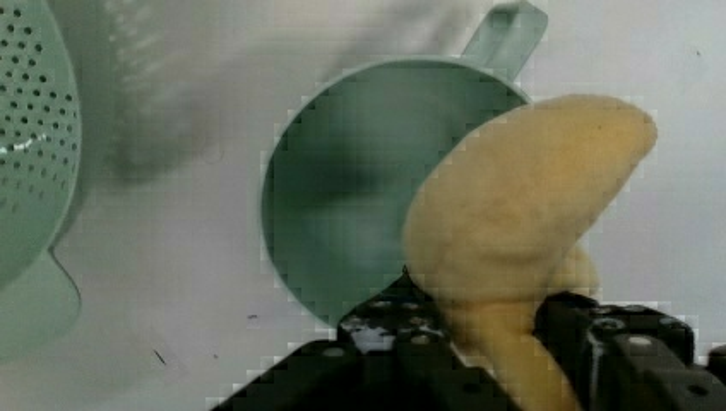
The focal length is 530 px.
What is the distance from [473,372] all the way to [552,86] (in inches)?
9.62

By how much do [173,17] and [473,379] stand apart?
289 mm

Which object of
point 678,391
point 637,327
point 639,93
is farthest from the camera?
point 639,93

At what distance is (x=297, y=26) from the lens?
0.305 meters

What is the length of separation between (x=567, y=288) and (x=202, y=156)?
9.11 inches

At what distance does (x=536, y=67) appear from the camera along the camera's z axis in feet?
0.988

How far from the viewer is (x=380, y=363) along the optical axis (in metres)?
0.112

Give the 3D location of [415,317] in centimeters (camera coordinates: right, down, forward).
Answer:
(1.0, 2.8, 12.6)

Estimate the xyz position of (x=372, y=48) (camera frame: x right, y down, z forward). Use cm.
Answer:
(0.1, -8.8, 30.8)

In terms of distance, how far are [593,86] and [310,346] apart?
0.254 meters

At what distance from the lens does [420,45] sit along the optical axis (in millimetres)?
310

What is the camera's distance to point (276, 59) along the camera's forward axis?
1.011 feet

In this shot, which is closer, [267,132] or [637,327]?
[637,327]

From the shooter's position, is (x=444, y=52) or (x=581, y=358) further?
(x=444, y=52)

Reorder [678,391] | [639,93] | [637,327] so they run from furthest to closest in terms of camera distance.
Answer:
1. [639,93]
2. [637,327]
3. [678,391]

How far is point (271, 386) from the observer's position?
3.75 inches

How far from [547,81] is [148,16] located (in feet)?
0.763

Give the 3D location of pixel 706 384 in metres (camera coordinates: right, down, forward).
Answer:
(0.057, 0.031, 0.089)

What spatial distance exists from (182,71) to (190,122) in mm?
30

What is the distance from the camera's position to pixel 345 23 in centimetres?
30.5

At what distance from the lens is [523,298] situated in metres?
0.140

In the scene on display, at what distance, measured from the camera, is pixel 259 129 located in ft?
1.025

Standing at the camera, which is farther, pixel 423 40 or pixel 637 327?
pixel 423 40
